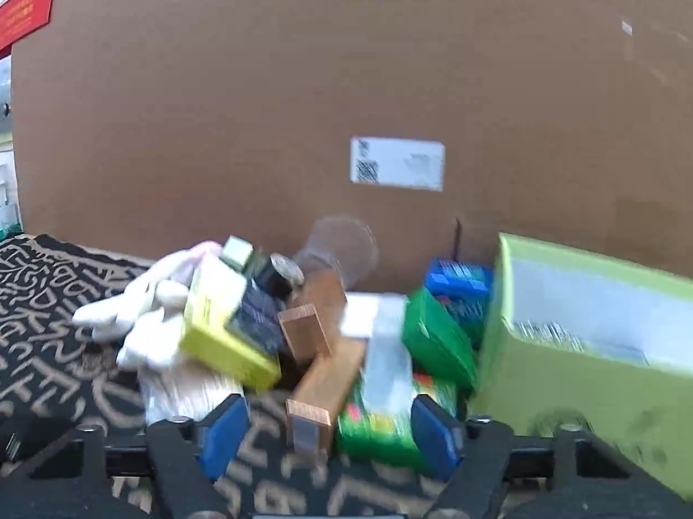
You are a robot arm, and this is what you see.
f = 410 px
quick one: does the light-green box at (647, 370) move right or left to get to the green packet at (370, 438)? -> left
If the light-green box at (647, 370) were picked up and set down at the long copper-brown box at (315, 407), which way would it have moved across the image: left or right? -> left
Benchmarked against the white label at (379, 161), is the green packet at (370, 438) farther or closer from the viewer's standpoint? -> closer
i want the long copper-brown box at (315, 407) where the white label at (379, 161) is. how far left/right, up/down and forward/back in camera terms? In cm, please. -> 5.3 to the right, 17.8 up, 13.2 forward
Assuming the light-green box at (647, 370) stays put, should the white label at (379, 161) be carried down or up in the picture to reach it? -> down
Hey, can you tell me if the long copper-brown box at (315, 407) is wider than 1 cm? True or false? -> true
